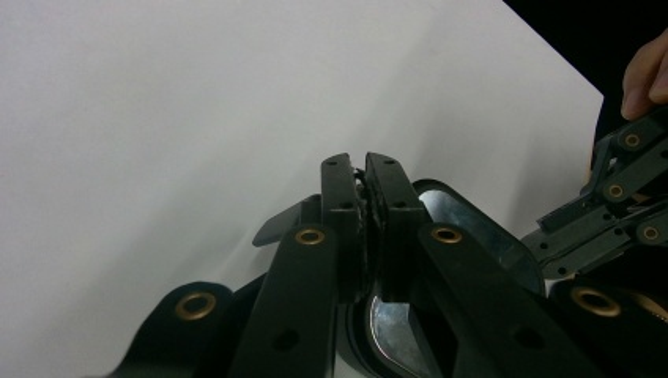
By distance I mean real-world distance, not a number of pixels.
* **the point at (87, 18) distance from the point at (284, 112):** 12 cm
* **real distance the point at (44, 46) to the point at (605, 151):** 27 cm
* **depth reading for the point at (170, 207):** 17 cm
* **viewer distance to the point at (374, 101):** 25 cm
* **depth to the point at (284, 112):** 22 cm
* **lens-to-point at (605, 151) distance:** 15 cm
